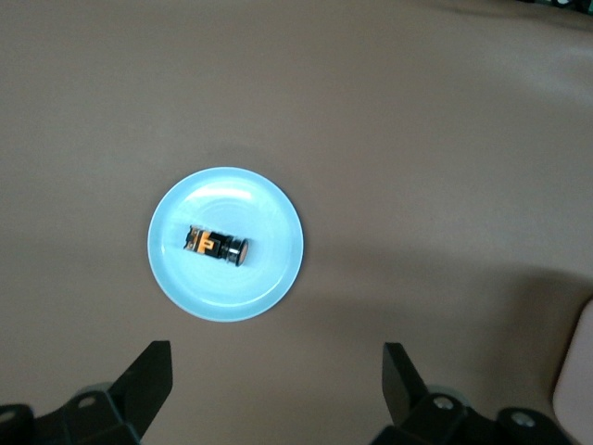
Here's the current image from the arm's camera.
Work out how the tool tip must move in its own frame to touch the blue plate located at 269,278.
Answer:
left: 0.028 m, down: 0.027 m, forward: 0.280 m
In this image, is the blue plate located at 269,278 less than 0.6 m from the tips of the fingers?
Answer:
yes
